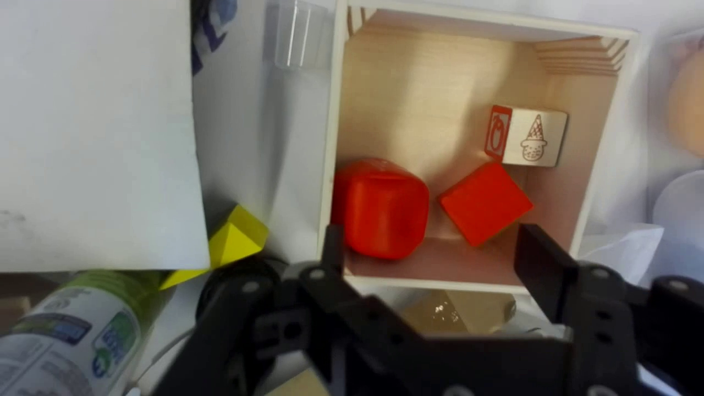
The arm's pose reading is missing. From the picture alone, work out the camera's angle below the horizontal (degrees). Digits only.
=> 73
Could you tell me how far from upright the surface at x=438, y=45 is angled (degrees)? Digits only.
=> 90
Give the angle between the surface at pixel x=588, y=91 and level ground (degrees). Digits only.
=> 88
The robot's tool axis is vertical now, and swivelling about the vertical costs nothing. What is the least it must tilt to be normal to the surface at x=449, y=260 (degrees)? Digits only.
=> 86
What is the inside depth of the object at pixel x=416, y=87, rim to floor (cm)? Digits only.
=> 6.0
